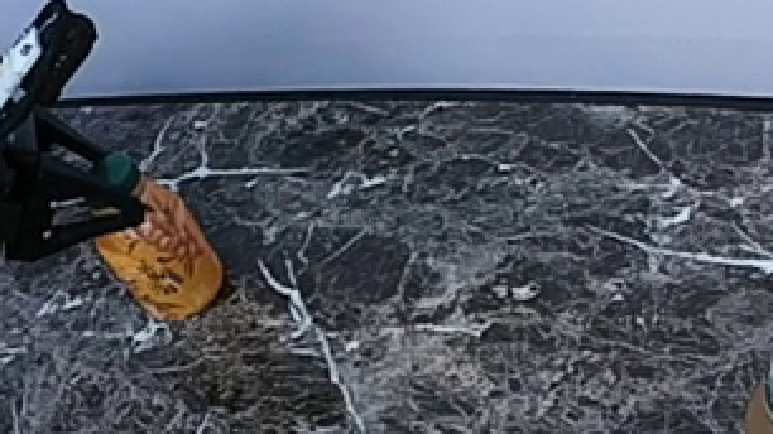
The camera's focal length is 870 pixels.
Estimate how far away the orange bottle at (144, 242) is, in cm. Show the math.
Physical size ~ 6.3 cm
Edges: (114, 269), (187, 206)
Size in pixels = sqrt((187 - 114)**2 + (269 - 206)**2) = 96 px
Distance from the camera = focal length * physical size / size in pixels = 870 * 6.3 / 96 = 57.1 cm
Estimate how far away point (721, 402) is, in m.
0.423
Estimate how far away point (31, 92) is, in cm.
45.7
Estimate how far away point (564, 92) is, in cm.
64.3
